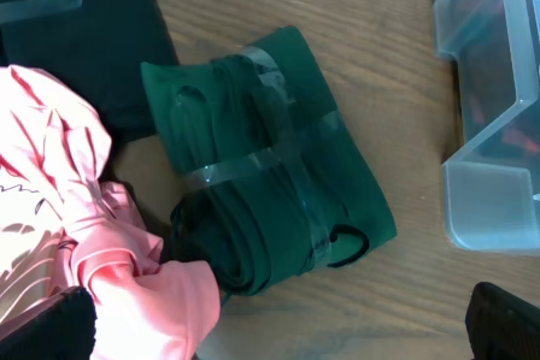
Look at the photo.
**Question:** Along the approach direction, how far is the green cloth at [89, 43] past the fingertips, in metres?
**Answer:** 0.20 metres

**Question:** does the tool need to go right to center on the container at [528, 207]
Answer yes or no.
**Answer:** yes

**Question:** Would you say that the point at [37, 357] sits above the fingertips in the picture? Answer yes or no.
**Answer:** no

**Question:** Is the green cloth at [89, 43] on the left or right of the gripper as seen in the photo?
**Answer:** left

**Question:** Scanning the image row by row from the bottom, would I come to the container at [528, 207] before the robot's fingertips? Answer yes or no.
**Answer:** no

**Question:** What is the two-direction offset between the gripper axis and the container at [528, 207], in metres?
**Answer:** 0.14 metres right, 0.04 metres down

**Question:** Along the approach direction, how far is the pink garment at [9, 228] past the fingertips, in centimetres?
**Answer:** 11 centimetres

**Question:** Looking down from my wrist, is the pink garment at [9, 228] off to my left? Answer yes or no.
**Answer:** yes

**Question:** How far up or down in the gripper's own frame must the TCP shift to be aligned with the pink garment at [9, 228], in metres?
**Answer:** 0.06 metres down

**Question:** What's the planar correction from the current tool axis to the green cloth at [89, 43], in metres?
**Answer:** 0.12 metres left, 0.03 metres up

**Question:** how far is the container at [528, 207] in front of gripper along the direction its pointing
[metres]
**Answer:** 0.11 metres

